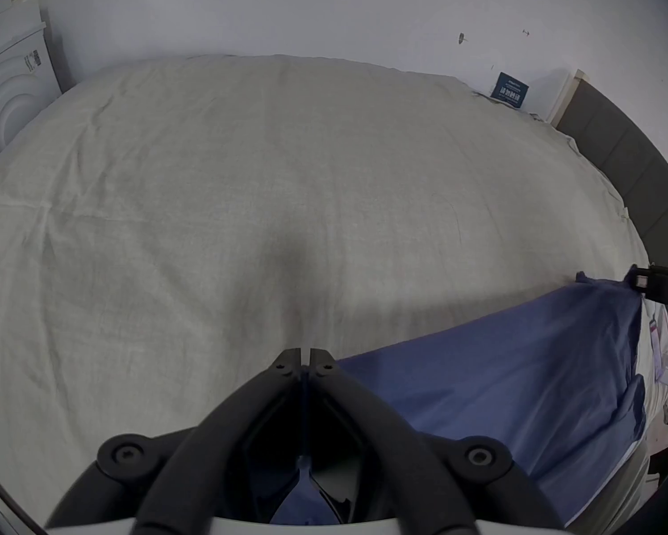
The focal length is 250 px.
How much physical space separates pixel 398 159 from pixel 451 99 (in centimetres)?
42.9

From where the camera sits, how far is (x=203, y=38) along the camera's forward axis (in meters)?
0.528

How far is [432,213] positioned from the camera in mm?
287

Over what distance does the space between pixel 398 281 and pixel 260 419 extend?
0.626 ft

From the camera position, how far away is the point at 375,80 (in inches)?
20.19

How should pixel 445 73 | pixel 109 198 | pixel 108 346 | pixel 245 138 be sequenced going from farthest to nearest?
pixel 445 73, pixel 245 138, pixel 109 198, pixel 108 346

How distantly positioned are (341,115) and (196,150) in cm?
24.1

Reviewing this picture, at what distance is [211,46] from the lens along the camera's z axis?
0.562 m

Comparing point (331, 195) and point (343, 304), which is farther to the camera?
point (331, 195)

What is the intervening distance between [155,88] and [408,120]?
56.5 cm

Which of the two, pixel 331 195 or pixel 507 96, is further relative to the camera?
pixel 507 96

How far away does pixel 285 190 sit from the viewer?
0.263 meters

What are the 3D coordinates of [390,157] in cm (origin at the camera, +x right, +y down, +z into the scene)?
(8.3, -15.1, 32.7)

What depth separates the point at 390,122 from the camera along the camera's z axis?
1.264 feet

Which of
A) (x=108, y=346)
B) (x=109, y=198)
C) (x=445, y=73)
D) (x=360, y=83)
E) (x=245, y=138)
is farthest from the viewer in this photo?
(x=445, y=73)

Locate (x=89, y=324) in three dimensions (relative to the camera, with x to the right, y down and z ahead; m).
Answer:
(-0.220, 0.061, 0.155)

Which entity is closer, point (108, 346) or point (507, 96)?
point (108, 346)

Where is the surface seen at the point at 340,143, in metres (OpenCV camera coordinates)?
(0.013, -0.171, 0.324)

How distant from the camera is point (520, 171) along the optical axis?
15.70 inches

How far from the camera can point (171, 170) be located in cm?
25.2

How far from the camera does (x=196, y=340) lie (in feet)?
0.582

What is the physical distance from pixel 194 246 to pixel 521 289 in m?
0.368

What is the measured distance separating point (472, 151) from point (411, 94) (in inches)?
9.35
